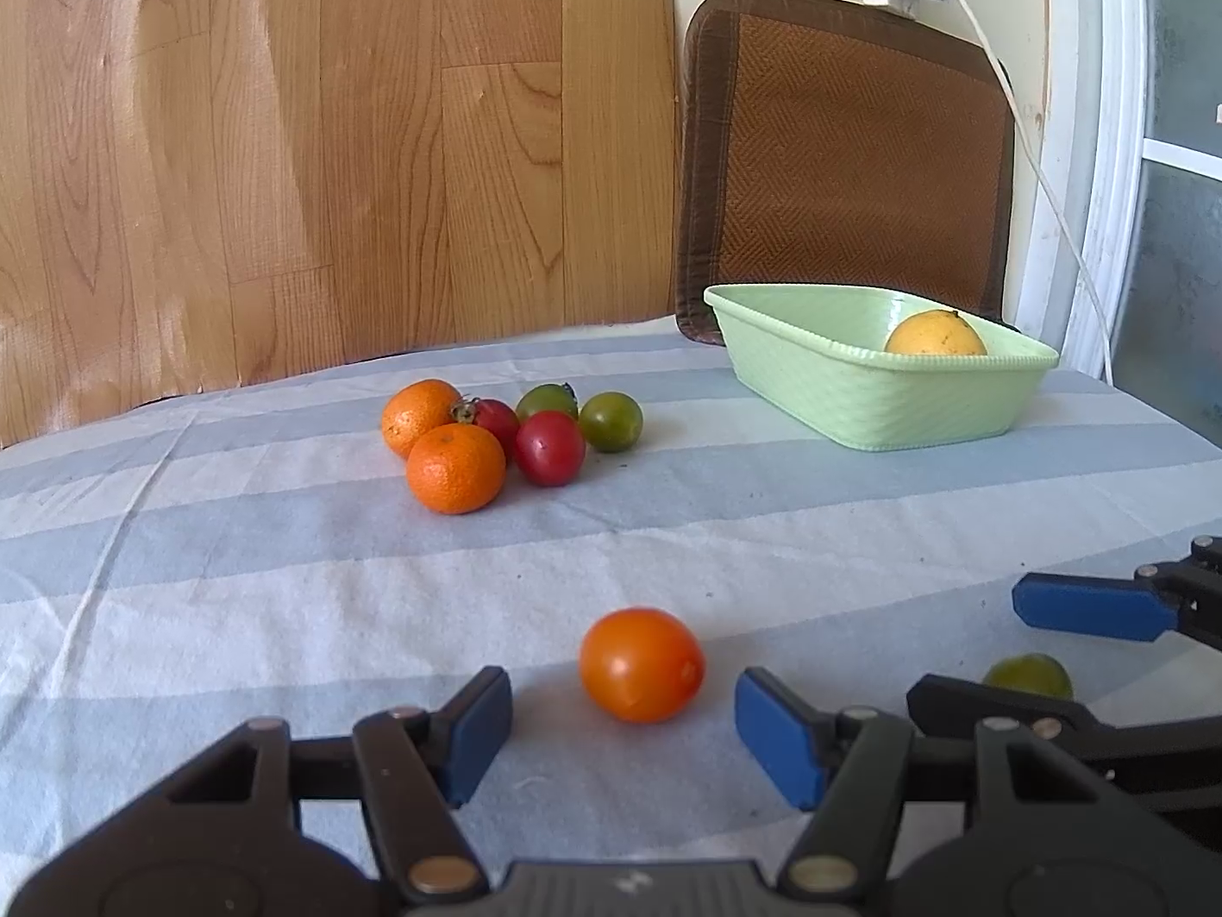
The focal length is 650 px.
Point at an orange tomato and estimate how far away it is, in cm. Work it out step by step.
Pixel: (642, 665)
Edge pixels: (578, 665), (705, 665)
Apparent size = 705 - 578 = 127 px
Physical size ≈ 3.1 cm
Distance from the camera = focal length × physical size / apparent size = 650 × 3.1 / 127 = 15.9 cm
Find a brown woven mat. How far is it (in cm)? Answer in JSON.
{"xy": [842, 163], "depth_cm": 46.9}
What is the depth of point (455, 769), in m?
0.10
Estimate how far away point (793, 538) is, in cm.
23.4
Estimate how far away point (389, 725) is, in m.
0.10
